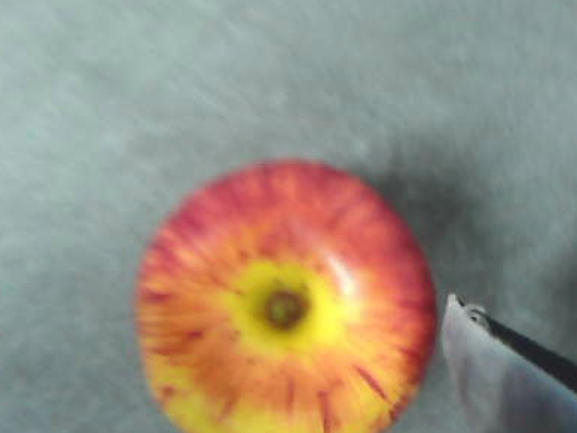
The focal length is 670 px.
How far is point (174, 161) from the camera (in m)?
0.217
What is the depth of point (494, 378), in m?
0.115
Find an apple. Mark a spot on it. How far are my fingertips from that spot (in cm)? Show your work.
Where the fingertips would meet: pixel (228, 314), depth ≈ 13.4 cm
Apple: pixel (284, 310), depth ≈ 13.6 cm
Ahead = object depth − fingertip depth = 13.6 − 13.4 = 0.2 cm
Right of the fingertips ≈ 1.1 cm
Down from the fingertips ≈ 0.0 cm
Total distance = √(ahead² + right² + down²) = √(0.2² + 1.1² + 0.0²) = 1.1 cm
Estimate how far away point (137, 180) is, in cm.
21.8
